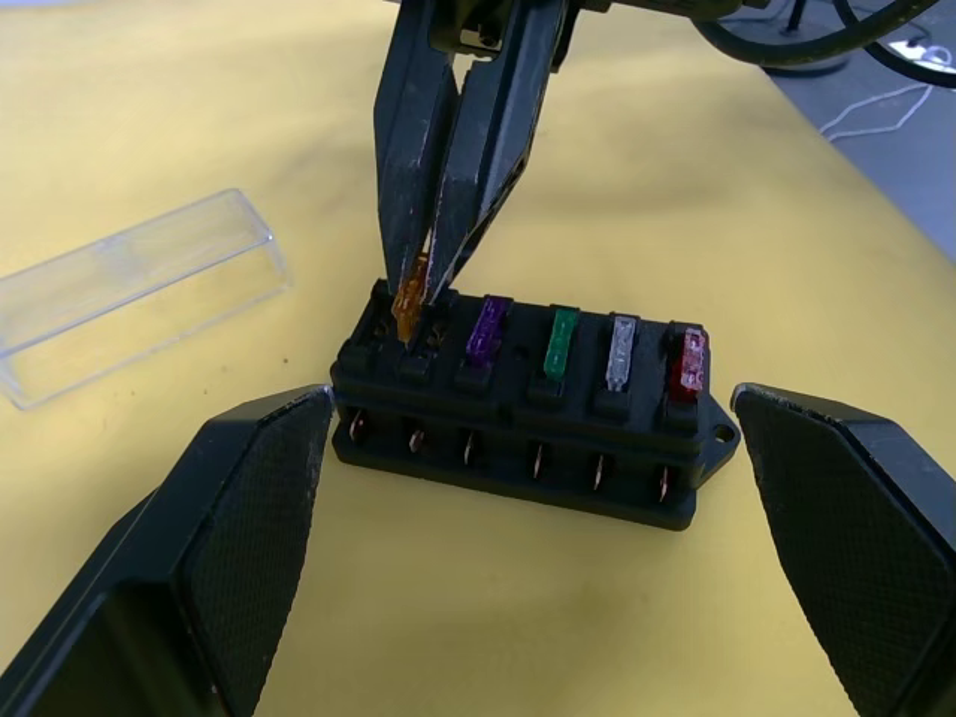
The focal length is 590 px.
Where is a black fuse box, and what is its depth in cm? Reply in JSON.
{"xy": [502, 429], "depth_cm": 14.6}
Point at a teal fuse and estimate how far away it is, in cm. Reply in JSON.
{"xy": [565, 317], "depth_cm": 15.2}
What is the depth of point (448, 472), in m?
0.16
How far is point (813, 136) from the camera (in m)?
0.27
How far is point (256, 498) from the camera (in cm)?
7.0
